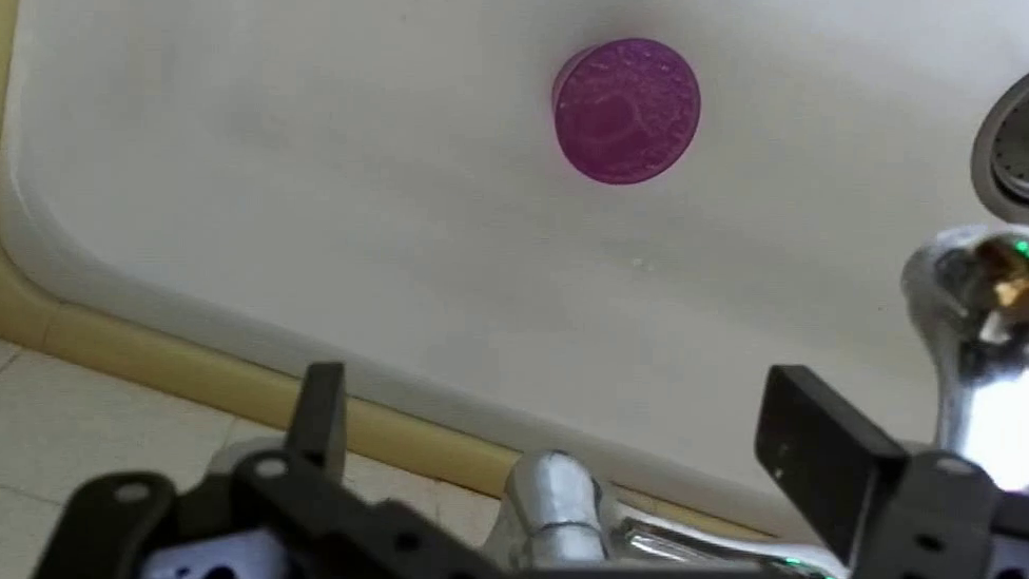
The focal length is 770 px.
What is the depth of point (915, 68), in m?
0.474
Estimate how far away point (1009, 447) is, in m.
0.149
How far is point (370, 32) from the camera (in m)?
0.478
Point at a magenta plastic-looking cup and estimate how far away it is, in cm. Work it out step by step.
Position in the image: (624, 91)
Opposite edges: (620, 39), (634, 183)
Size in the image = sqrt((634 - 620)^2 + (183 - 39)^2) = 145 px
True size ≈ 7.6 cm
Distance from the camera = focal length * true size / size in the image = 770 * 7.6 / 145 = 40.4 cm
